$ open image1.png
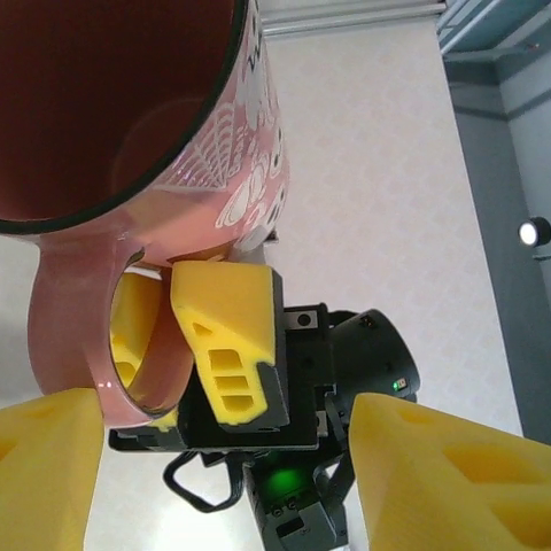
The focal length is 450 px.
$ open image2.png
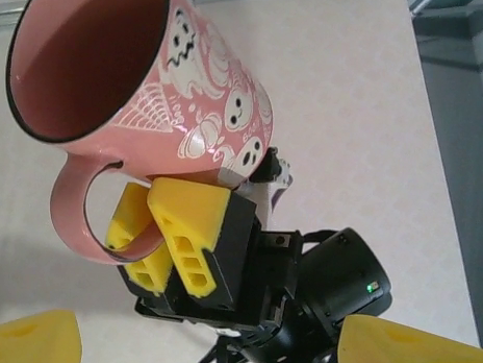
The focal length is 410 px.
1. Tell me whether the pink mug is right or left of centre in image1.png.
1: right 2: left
2
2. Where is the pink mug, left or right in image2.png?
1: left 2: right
1
